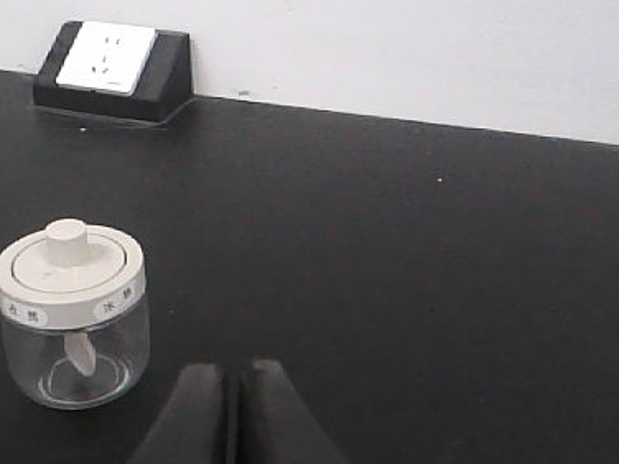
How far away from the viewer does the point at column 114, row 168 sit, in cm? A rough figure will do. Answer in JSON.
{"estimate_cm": 71}
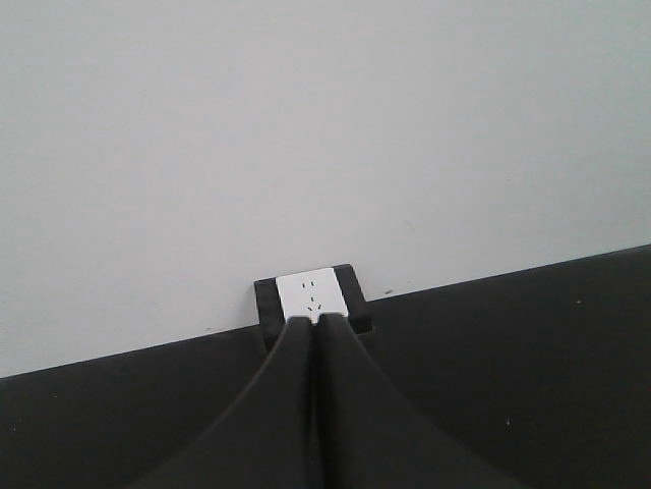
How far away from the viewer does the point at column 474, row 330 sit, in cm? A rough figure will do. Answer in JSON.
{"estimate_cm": 65}
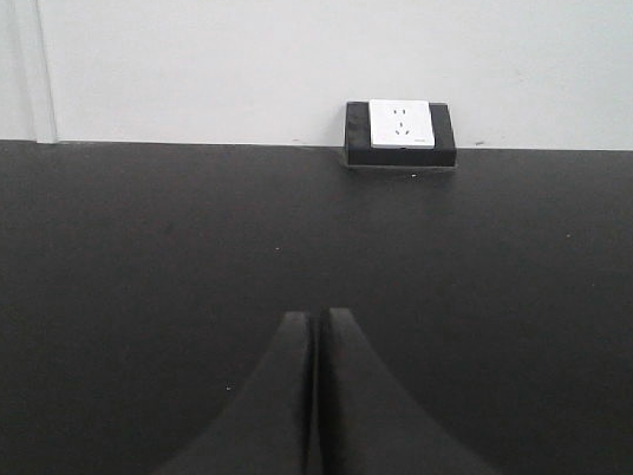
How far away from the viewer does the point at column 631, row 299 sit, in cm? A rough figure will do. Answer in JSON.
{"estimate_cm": 48}
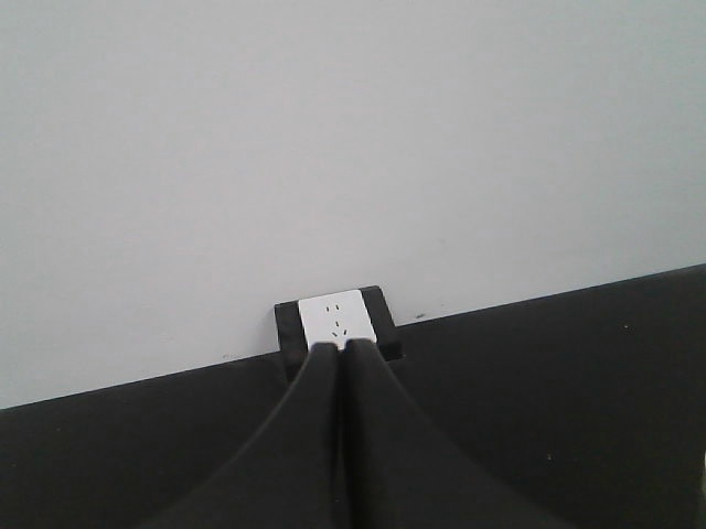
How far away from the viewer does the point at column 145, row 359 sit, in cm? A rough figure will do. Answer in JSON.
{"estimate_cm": 71}
